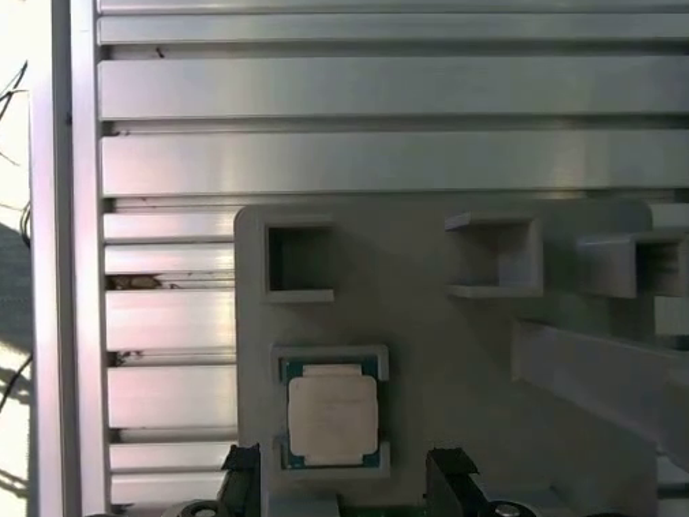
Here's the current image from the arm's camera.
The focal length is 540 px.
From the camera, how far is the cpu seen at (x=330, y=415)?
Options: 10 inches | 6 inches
10 inches
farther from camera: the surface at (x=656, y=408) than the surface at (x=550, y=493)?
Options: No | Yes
No
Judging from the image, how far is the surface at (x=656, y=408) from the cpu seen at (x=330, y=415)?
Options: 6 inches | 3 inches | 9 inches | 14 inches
6 inches
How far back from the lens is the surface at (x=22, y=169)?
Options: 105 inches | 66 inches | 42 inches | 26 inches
42 inches
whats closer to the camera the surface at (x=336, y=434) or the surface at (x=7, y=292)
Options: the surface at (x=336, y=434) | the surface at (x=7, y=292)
the surface at (x=336, y=434)
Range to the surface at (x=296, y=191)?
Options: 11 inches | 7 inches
11 inches
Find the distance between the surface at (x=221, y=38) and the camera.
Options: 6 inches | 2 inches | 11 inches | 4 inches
11 inches
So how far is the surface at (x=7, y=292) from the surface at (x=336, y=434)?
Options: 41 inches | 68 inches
41 inches
